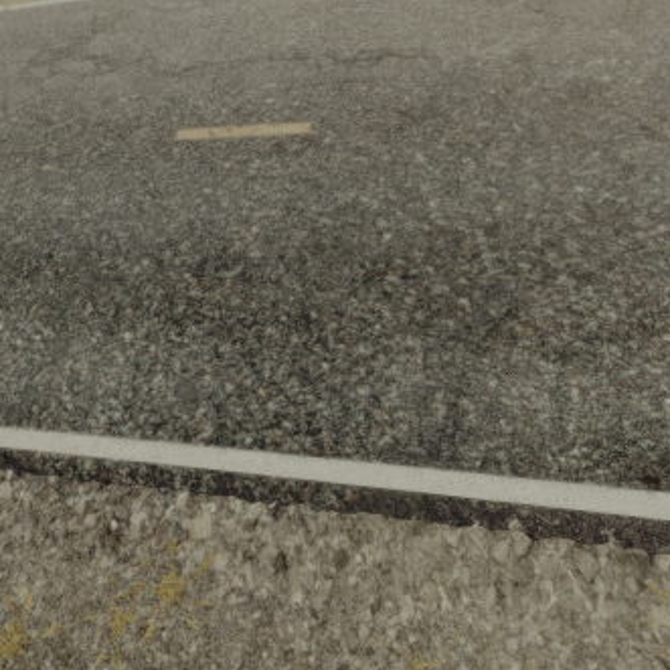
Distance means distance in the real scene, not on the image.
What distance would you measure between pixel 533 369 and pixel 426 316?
2.82 feet

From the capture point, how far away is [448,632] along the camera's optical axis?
14.2 ft

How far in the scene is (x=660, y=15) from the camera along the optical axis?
7.07 metres

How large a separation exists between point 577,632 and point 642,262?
274 centimetres

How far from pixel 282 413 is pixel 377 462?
793mm

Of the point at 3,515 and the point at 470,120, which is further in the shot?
the point at 470,120

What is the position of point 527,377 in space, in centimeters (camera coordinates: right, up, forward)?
(134, -28, 501)

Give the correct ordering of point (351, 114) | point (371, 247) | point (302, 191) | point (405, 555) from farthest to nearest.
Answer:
point (351, 114) → point (302, 191) → point (371, 247) → point (405, 555)

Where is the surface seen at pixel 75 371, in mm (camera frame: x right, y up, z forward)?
(-2266, -315, 5388)

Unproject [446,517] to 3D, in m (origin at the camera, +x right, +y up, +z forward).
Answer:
(0.70, -1.20, 4.64)

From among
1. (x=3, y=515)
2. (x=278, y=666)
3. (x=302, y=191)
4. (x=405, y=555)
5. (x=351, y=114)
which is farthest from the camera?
(x=351, y=114)

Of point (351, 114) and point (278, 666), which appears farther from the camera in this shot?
point (351, 114)

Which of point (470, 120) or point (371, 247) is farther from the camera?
point (470, 120)

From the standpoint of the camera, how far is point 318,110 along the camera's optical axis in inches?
269

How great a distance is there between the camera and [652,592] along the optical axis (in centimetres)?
439

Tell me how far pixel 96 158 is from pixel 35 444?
11.1 ft

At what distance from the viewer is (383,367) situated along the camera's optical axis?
16.9 ft

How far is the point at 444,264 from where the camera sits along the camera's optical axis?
5.59 metres

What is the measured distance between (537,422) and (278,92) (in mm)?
4497

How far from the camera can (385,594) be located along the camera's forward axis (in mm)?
4467

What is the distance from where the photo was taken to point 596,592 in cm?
440

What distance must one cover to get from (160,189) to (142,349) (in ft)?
6.32

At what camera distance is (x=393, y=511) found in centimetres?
469
